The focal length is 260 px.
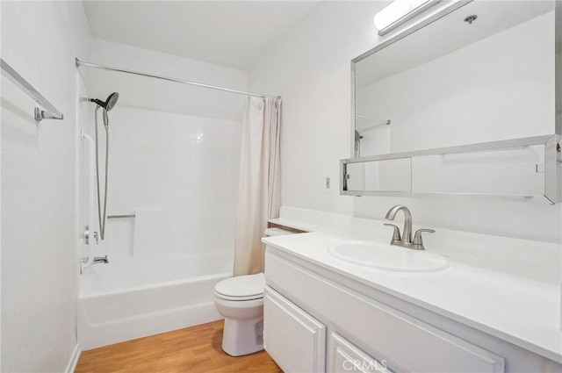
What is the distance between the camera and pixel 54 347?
1297mm

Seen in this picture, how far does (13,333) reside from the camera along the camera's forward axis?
0.87 meters

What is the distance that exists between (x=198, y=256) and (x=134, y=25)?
2.25 metres

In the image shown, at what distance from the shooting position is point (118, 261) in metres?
2.53

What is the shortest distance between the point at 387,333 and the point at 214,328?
1721 mm

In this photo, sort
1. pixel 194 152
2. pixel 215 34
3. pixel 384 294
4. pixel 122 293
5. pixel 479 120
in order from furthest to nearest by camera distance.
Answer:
pixel 194 152 > pixel 215 34 > pixel 122 293 > pixel 479 120 > pixel 384 294

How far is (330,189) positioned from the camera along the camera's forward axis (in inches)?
71.6

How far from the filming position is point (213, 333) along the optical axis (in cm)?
204

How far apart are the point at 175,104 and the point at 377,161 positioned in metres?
2.22

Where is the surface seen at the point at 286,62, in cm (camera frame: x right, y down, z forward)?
(5, -110, 232)

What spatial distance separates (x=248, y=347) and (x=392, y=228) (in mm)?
1268

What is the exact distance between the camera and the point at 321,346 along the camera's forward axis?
3.57ft

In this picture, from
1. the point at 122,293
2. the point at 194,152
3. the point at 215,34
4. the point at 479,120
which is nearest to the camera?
the point at 479,120

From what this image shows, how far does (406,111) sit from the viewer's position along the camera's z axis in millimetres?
1336

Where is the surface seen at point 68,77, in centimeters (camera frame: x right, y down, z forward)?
(-128, -65, 157)

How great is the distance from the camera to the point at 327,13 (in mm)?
1848

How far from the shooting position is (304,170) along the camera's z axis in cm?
209

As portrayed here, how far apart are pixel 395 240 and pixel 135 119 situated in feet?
8.43

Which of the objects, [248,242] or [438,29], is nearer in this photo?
[438,29]

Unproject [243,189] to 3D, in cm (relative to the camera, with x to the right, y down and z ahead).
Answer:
(-32, 2, 227)

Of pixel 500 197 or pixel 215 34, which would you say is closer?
pixel 500 197

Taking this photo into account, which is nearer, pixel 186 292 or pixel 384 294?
pixel 384 294

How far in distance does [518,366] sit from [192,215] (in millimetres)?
2744
